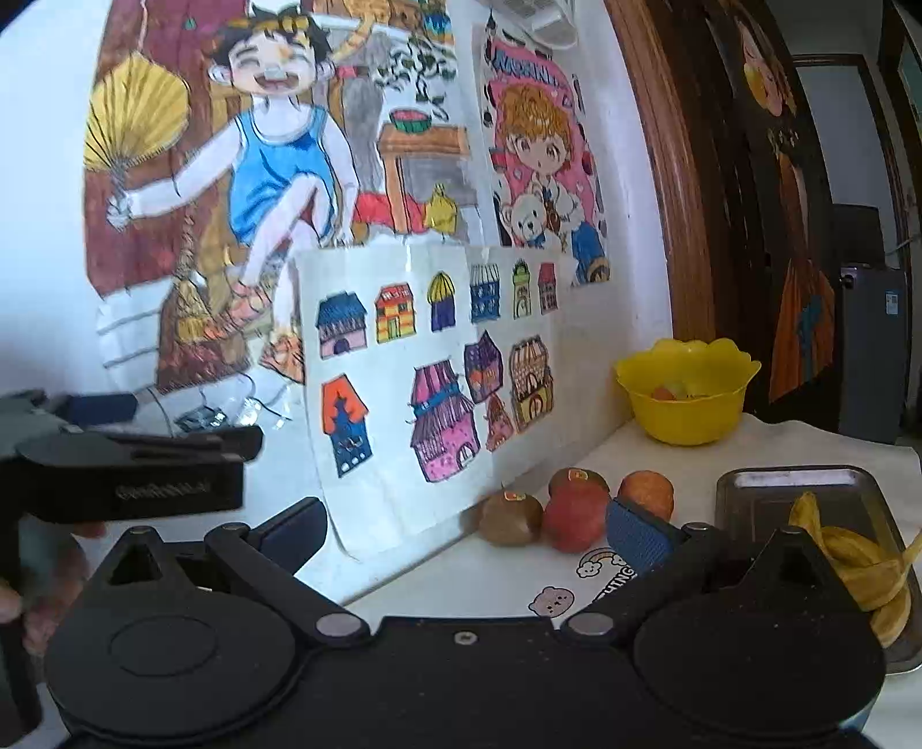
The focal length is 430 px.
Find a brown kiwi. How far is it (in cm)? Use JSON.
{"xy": [510, 519], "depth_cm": 40.5}
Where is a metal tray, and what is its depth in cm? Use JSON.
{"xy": [796, 484], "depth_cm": 38.7}
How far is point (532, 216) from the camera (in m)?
0.493
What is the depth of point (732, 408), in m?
0.504
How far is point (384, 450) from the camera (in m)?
0.376
